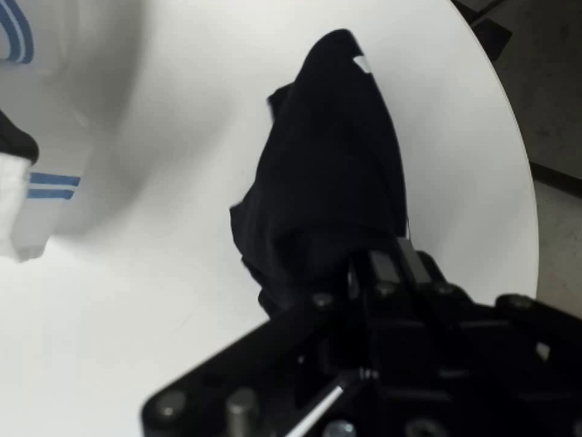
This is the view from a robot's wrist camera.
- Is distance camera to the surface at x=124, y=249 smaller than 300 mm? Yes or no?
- no
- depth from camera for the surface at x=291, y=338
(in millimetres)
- Looks like 105 mm.
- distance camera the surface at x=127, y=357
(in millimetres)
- Roughly 538 mm from the viewpoint.
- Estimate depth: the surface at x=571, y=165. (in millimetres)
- 1180 mm or so.
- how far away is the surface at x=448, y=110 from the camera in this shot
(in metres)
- Depth: 0.443 m.
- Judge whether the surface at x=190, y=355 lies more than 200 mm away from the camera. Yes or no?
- yes
